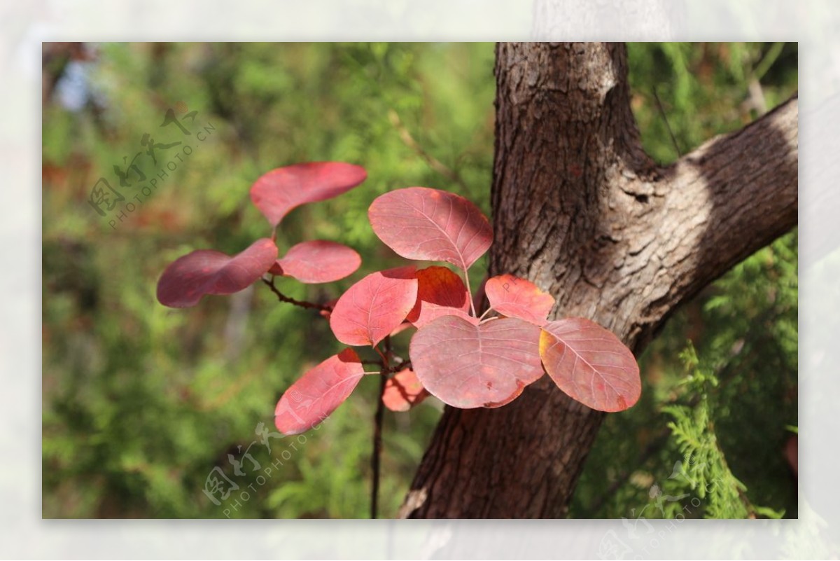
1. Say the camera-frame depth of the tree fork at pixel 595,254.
around 530 millimetres
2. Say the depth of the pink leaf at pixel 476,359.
around 420 millimetres
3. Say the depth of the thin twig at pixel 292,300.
around 520 millimetres
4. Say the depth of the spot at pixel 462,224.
around 479 millimetres
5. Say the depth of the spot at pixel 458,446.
around 551 millimetres
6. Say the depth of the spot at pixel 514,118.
around 530 millimetres
